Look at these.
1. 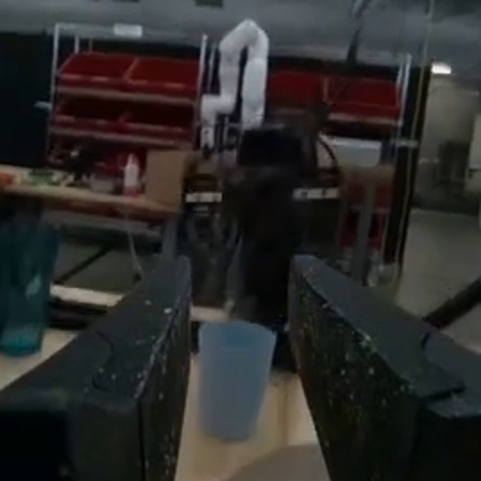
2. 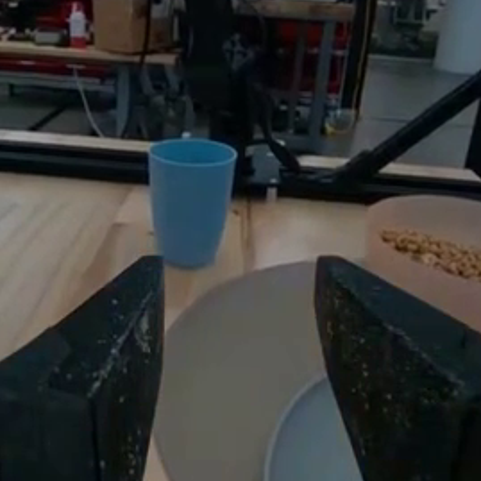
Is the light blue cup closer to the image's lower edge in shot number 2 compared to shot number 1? no
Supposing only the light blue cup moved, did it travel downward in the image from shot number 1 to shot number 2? no
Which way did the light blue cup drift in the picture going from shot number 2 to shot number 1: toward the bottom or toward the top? toward the bottom
